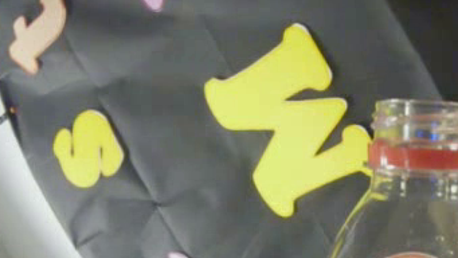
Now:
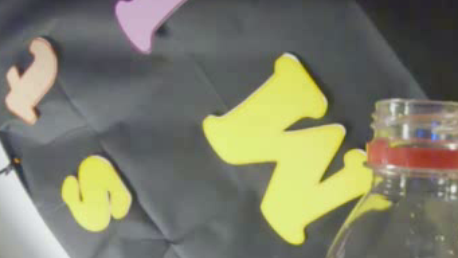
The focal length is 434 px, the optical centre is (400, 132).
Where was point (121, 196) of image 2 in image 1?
[113, 154]
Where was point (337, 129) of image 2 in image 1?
[339, 103]
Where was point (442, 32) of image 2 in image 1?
[455, 17]
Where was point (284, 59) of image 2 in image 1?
[293, 29]
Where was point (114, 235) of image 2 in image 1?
[101, 193]
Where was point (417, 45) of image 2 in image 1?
[428, 27]
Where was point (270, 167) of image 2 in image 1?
[267, 135]
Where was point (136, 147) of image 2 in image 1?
[134, 105]
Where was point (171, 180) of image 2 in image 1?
[165, 141]
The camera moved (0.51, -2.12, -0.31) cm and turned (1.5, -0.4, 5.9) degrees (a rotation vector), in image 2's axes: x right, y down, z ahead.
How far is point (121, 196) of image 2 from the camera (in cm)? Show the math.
In image 1: (113, 154)
Lens distortion: too large to triangulate
Estimated depth ≈ 85.7 cm
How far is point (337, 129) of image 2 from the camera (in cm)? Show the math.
In image 1: (339, 103)
Lens distortion: small
With the camera's turn undone = (339, 103) rotated by (-1.5, 0.4, -5.9) degrees = (340, 121)
Shift in y = 121 - 129 = -8 px, too small to triangulate
Estimated depth ≈ 81.6 cm
